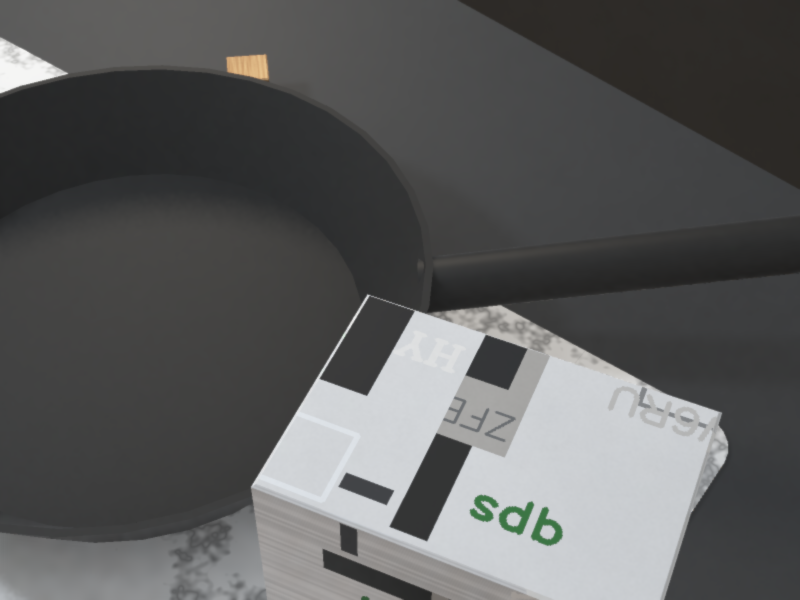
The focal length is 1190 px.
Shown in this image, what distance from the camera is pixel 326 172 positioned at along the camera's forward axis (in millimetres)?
519

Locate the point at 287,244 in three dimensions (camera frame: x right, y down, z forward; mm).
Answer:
(-49, -24, 518)

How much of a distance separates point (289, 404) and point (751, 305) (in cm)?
20.1

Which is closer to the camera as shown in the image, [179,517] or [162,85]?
[179,517]

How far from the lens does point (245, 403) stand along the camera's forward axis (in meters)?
0.461

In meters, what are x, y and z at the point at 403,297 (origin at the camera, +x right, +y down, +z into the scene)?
(0.001, -0.001, 0.462)

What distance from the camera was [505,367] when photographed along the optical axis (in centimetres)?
27.9

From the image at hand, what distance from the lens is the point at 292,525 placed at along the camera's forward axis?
0.858 feet

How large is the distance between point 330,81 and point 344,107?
0.071ft

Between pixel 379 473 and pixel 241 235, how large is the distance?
10.97 inches

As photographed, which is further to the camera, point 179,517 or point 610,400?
point 179,517

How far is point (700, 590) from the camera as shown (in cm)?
41.7

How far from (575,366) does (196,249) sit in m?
0.272

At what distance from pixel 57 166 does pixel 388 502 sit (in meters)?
0.336

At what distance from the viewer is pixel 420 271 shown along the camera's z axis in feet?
1.492

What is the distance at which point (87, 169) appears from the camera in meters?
0.541

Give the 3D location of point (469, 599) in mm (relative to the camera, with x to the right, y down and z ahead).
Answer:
(15, 63, 252)

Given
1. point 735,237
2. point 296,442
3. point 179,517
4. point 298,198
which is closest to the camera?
point 296,442

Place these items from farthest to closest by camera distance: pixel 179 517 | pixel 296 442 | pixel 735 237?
1. pixel 735 237
2. pixel 179 517
3. pixel 296 442

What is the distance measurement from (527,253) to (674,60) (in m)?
0.381

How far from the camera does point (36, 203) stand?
533 mm

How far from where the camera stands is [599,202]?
21.51 inches

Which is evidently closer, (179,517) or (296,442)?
(296,442)
